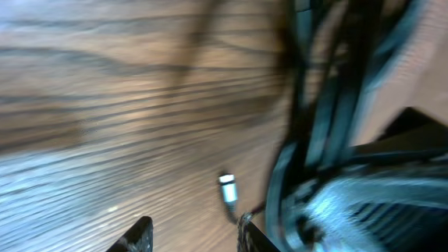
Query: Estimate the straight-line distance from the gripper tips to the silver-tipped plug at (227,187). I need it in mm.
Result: About 111 millimetres
